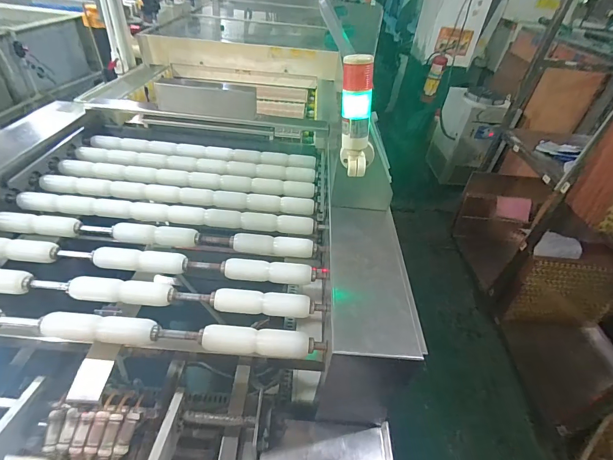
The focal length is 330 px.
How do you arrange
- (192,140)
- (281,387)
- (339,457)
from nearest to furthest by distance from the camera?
(339,457) → (281,387) → (192,140)

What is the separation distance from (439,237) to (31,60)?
2.900 meters

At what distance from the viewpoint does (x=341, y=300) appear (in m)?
0.561

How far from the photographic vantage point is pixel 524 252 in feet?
4.846

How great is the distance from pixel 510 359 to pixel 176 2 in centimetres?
245.1

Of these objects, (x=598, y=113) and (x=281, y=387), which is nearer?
(x=281, y=387)

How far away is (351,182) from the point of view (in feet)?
2.492

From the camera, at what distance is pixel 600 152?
112.2 centimetres

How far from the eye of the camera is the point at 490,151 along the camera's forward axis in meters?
1.797

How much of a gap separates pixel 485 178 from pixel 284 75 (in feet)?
4.294

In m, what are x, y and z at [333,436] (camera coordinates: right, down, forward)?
(0.054, 0.405, 0.639)

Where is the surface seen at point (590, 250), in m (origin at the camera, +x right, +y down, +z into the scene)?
(1.236, 0.089, 1.413)

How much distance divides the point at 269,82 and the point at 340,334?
1337mm

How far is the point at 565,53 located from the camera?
6.450 ft

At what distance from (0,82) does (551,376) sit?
11.215ft

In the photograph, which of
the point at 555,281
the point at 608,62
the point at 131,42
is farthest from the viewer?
the point at 608,62

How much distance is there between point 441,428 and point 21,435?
53.17 inches

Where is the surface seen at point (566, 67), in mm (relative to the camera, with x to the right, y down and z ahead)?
(1464, -917, 1829)

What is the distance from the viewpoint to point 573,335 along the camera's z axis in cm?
154.8

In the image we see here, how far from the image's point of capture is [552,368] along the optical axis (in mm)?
1558

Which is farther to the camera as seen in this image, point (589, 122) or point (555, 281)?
point (589, 122)

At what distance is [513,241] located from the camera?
1873 millimetres

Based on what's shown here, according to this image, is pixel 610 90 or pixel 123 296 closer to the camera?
pixel 123 296
